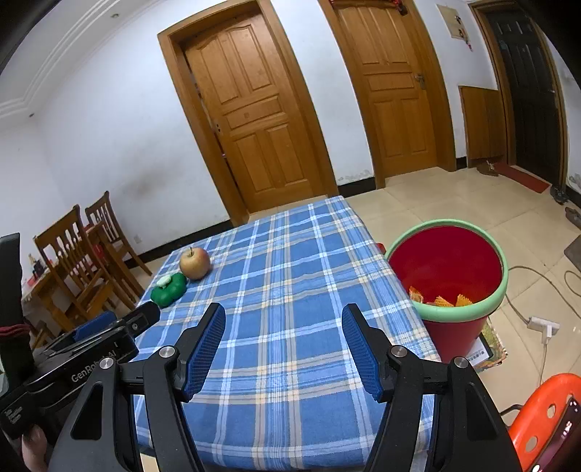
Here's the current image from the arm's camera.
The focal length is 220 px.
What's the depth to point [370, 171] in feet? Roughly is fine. 6ft
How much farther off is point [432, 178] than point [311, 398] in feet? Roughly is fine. 5ft
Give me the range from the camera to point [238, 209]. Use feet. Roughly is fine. 7ft
